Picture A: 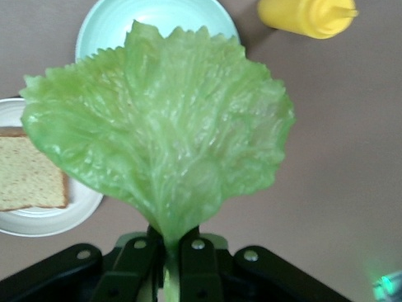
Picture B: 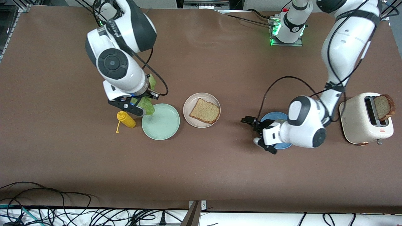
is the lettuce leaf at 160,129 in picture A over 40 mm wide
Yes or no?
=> Yes.
